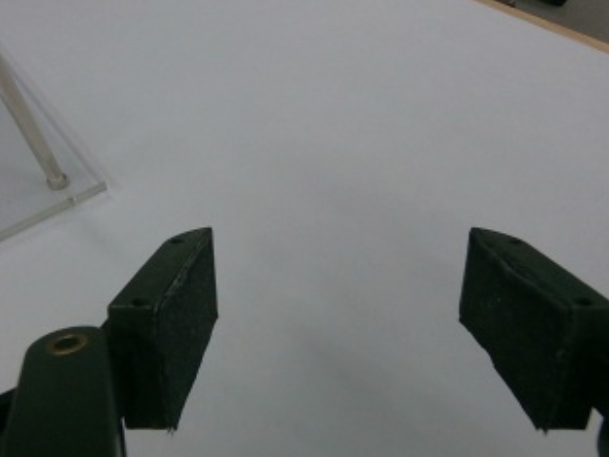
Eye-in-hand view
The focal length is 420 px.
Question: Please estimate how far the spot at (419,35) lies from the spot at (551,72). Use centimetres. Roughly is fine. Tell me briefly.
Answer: Roughly 9 centimetres.

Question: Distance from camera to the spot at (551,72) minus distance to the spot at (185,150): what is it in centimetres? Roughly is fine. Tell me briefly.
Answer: It's 8 centimetres farther away.

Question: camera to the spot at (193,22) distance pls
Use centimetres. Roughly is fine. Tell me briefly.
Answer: It's roughly 25 centimetres from the lens.

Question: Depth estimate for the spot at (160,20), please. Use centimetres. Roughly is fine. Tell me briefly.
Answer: The spot at (160,20) sits about 25 centimetres away.

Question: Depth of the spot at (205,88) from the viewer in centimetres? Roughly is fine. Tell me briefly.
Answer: The spot at (205,88) sits about 22 centimetres away.

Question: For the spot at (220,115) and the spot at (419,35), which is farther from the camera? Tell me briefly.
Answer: The spot at (419,35).

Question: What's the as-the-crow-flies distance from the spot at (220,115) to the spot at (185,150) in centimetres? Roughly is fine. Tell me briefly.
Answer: Looks like 3 centimetres.

